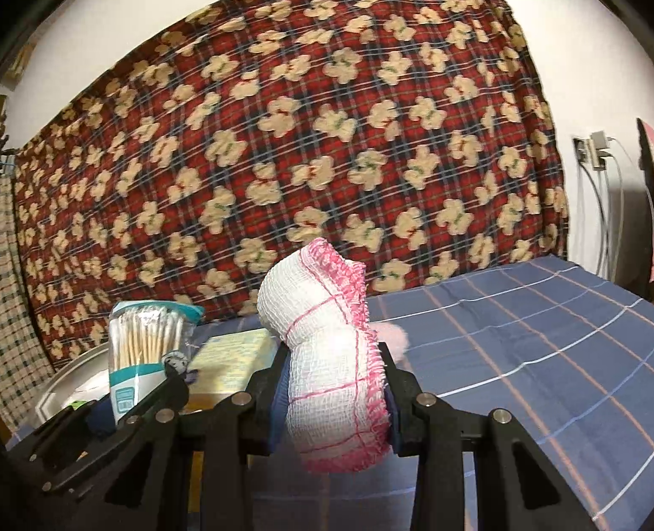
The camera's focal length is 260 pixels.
**Depth reading at the surface at (323, 206)? Answer in a sentence.**
Measured from the camera, the surface at (323, 206) is 45.4 cm away.

**What is the distance between the camera and the blue checked desk @ (540, 329)? Answer in a sentence.**
The z-distance from the camera to the blue checked desk @ (540, 329) is 24.6 cm.

**What's the distance from my viewpoint to the surface at (461, 181)? Answer in a sentence.**
The z-distance from the camera to the surface at (461, 181) is 44.4 cm.

**Is it the surface at (323, 133) or the surface at (367, 491) that's closer to the camera? Answer in a sentence.**
Of the two, the surface at (323, 133) and the surface at (367, 491), the one nearest the camera is the surface at (367, 491).

